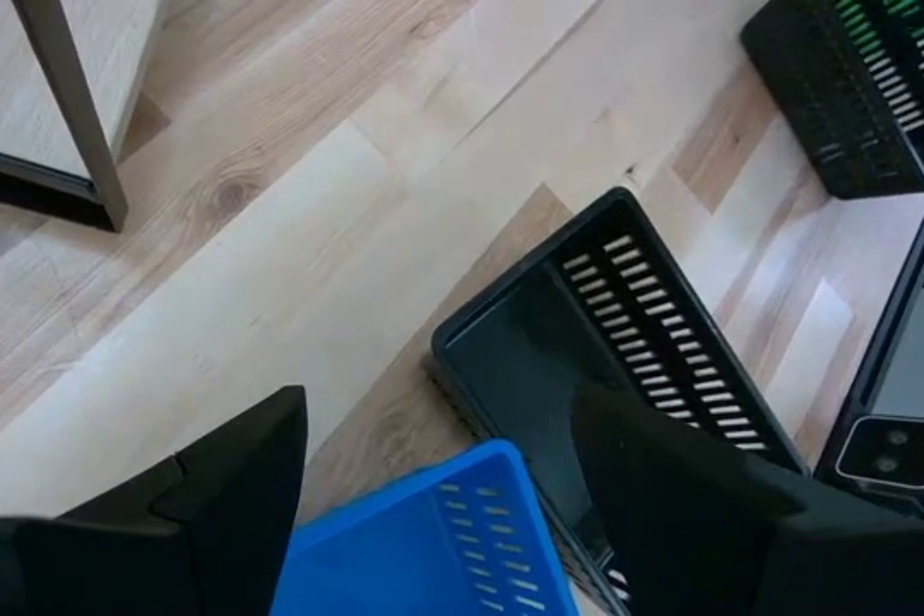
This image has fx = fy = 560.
**To centre the black basket at column 837, row 50, which direction would be productive to pan, left or right?**
right

**If I pad the canvas so the black basket at column 837, row 50 ends up centred, which side needs no padding, left or right?**
left

